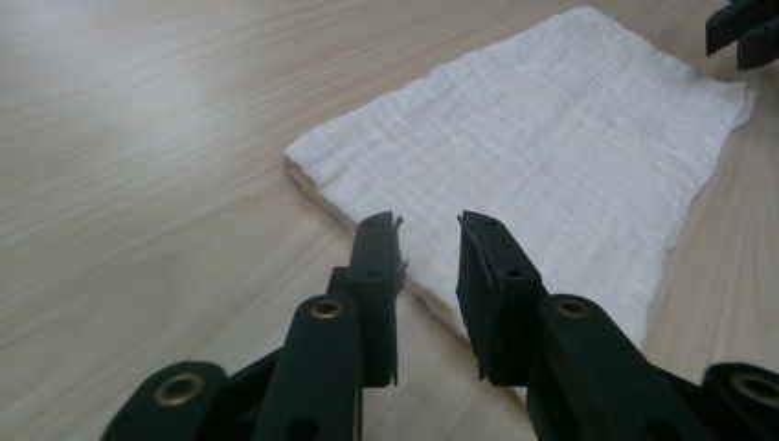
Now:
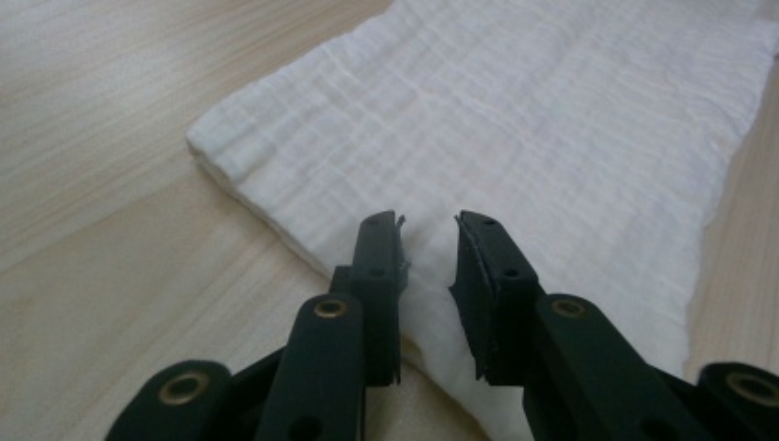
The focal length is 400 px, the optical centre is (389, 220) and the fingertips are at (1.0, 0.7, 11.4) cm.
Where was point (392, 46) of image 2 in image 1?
[432, 101]
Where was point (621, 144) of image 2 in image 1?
[604, 184]
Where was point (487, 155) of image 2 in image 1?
[501, 183]
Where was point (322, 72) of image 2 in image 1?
[380, 116]
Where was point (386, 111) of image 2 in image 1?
[426, 146]
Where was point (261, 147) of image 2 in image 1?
[337, 165]
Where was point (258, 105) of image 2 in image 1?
[335, 136]
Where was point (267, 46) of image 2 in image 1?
[336, 95]
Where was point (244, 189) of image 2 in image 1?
[325, 193]
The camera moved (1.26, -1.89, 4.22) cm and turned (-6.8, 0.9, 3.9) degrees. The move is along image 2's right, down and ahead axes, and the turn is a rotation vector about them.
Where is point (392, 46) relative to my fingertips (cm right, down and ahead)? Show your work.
Match in image 1: (432, 101)
Lens distortion: small
With the camera's turn undone = (432, 101) rotated by (6.8, -0.9, -3.9) degrees = (417, 45)
Disparity in x = 417 - 392 = 25 px
Pixels from centre = 417 - 389 = 28 px
Depth = (focal length · move right - pixels from centre · move ahead) / disparity = (400 · 1.26 - 28 · 4.22) / 25 = (504 - 118.16) / 25 = 385.84 / 25 = 15.4 cm
Right of the camera = (x - centre x) · depth / focal length = (392 - 389) · 15.4 / 400 = 0.1 cm
Down from the camera = (y - centre y) · depth / focal length = (46 - 220) · 15.4 / 400 = -6.7 cm
Offset = (right, down, depth) - fingertips = (0.1, -6.7, 15.4) - (1.0, 0.7, 11.4) = (-0.9, -7.4, 4.0) cm
Between the fingers? no
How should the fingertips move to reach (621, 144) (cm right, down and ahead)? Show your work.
Match in image 1: (604, 184)
Lens distortion: small
With the camera's turn undone = (604, 184) rotated by (6.8, -0.9, -3.9) degrees = (596, 121)
Disparity in x = 596 - 621 = -25 px
Pixels from centre = 596 - 389 = 207 px
Depth = (focal length · move right - pixels from centre · move ahead) / disparity = (400 · 1.26 - 207 · 4.22) / (-25) = (504 - 873.54) / (-25) = -369.54 / (-25) = 14.8 cm
Right of the camera = (x - centre x) · depth / focal length = (621 - 389) · 14.8 / 400 = 8.6 cm
Down from the camera = (y - centre y) · depth / focal length = (144 - 220) · 14.8 / 400 = -2.8 cm
Offset = (right, down, depth) - fingertips = (8.6, -2.8, 14.8) - (1.0, 0.7, 11.4) = (7.6, -3.5, 3.4) cm
Between the fingers? no
